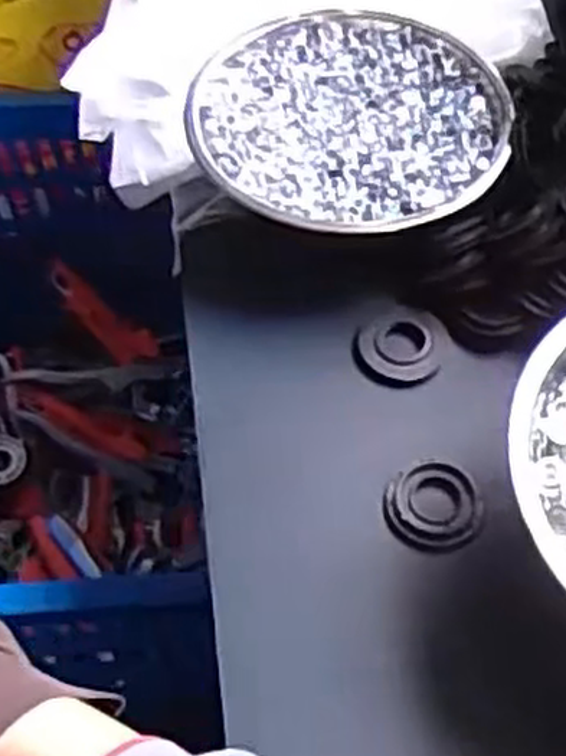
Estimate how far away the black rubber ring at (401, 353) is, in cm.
51.2
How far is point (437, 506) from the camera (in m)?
0.457
